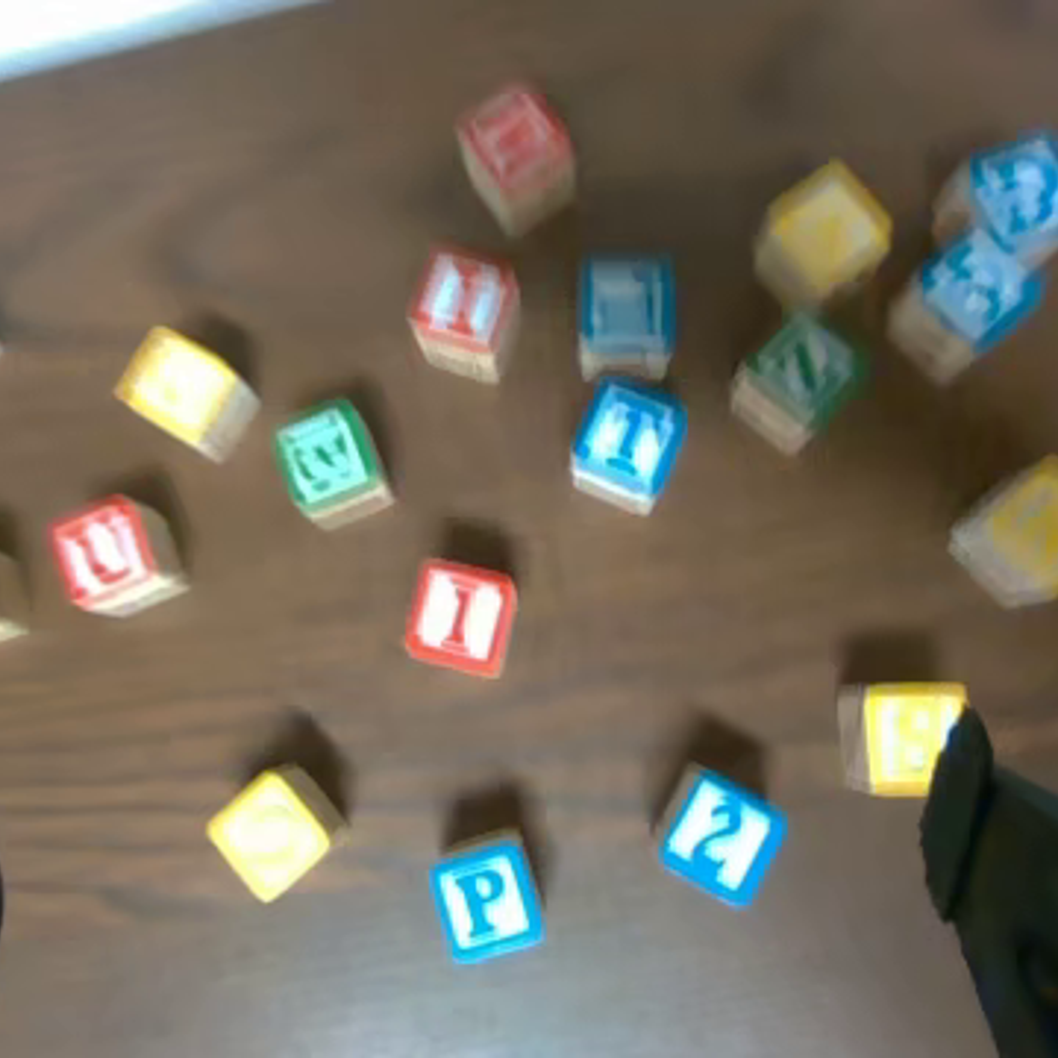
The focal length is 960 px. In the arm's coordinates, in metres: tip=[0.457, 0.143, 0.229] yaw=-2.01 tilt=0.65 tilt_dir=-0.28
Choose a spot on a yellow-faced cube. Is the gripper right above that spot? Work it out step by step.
Yellow-faced cube: pixel (271, 827)
Spot straight below the gripper: (531, 770)
Gap right in the picture: about -0.081 m
Gap up in the picture: about -0.017 m
Picture right, in the arm's axes = (cos(yaw), sin(yaw)) = (cos(-2.01), sin(-2.01)) = (-0.425, -0.905)
Picture up, in the arm's axes = (-sin(yaw), cos(yaw)) = (0.905, -0.425)
Move = gap right * picture right + gap up * picture up = -0.081 * (-0.425, -0.905) + (-0.017) * (0.905, -0.425) = (0.019, 0.081) m
Goal = tip + move = (0.457, 0.143) + (0.019, 0.081) = (0.476, 0.224) m
Length of the move = sqrt(0.019^2 + 0.081^2) = 0.083 m
Lined up (within 0.02 m)? 0.083 >= 0.02, so no
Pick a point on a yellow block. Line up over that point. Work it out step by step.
Yellow block: pixel (912, 709)
Spot straight below the gripper: (531, 770)
Gap right in the picture: about 0.118 m
Gap up in the picture: about 0.020 m
Picture right, in the arm's axes = (cos(yaw), sin(yaw)) = (cos(-2.01), sin(-2.01)) = (-0.425, -0.905)
Picture up, in the arm's axes = (-sin(yaw), cos(yaw)) = (0.905, -0.425)
Move = gap right * picture right + gap up * picture up = 0.118 * (-0.425, -0.905) + 0.020 * (0.905, -0.425) = (-0.032, -0.115) m
Goal = tip + move = (0.457, 0.143) + (-0.032, -0.115) = (0.425, 0.028) m
Length of the move = sqrt((-0.032)^2 + (-0.115)^2) = 0.119 m
Lined up to begin with (within 0.02 m)? 0.119 >= 0.02, so no
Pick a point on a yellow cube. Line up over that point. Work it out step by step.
Yellow cube: pixel (180, 386)
Spot straight below the gripper: (531, 770)
Gap right in the picture: about -0.119 m
Gap up in the picture: about 0.131 m
Picture right, in the arm's axes = (cos(yaw), sin(yaw)) = (cos(-2.01), sin(-2.01)) = (-0.425, -0.905)
Picture up, in the arm's axes = (-sin(yaw), cos(yaw)) = (0.905, -0.425)
Move = gap right * picture right + gap up * picture up = -0.119 * (-0.425, -0.905) + 0.131 * (0.905, -0.425) = (0.169, 0.052) m
Goal = tip + move = (0.457, 0.143) + (0.169, 0.052) = (0.626, 0.195) m
Length of the move = sqrt(0.169^2 + 0.052^2) = 0.177 m
Lined up to begin with (within 0.02 m)? 0.177 >= 0.02, so no
